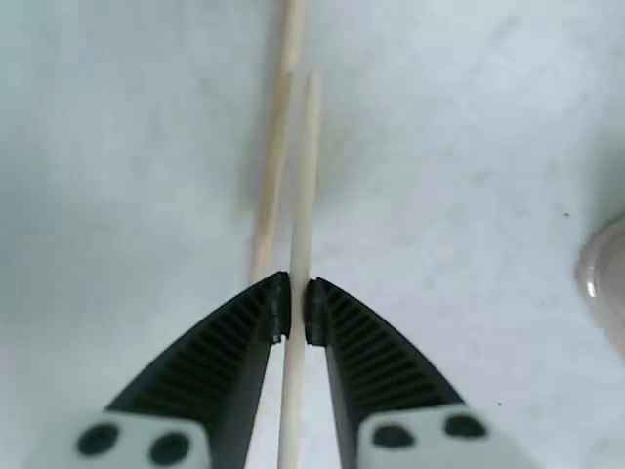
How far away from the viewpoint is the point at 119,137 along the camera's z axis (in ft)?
0.45

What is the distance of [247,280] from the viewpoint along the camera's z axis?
0.504 ft

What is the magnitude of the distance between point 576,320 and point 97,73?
185 millimetres

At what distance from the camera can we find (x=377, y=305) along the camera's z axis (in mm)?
160

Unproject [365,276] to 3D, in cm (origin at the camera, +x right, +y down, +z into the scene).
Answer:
(1.6, 1.5, 15.6)

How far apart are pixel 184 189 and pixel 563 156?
12.7 cm

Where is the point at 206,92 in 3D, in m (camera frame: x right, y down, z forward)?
(-0.035, -0.044, 0.136)

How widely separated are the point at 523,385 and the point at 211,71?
0.16m

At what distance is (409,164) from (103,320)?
0.387 feet

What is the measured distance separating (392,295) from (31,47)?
13.8cm

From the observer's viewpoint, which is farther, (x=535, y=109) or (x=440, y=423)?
(x=535, y=109)

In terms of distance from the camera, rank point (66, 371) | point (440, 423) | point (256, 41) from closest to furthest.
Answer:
point (440, 423) → point (256, 41) → point (66, 371)

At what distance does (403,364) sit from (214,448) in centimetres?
4.2

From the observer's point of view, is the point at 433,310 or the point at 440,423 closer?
the point at 440,423

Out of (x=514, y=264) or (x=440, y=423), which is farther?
(x=514, y=264)

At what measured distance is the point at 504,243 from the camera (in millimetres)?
157

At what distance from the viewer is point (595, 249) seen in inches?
6.24

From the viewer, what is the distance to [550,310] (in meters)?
0.17

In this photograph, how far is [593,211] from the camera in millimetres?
156

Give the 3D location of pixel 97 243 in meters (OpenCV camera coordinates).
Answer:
(-0.074, 0.003, 0.146)

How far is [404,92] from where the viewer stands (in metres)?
0.14

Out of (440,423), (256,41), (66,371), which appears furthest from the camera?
(66,371)

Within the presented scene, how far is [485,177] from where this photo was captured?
150mm
